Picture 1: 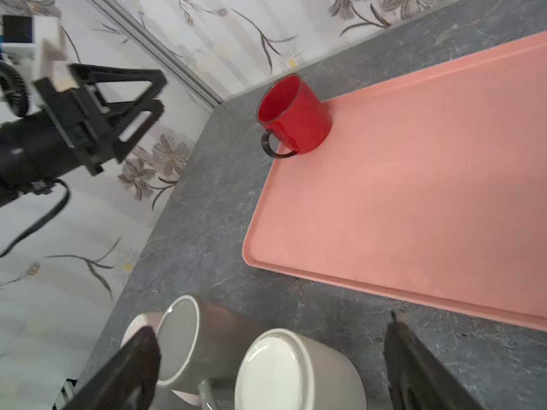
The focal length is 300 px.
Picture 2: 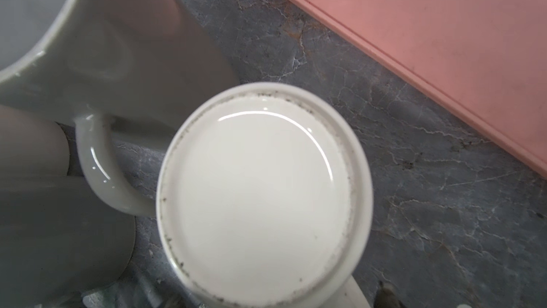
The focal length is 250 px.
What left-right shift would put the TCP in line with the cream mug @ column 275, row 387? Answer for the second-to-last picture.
0.006 metres to the right.
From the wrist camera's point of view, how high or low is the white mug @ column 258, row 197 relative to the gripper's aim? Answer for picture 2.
0.038 metres up.
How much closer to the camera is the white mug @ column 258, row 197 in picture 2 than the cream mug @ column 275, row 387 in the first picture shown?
0.149 metres.
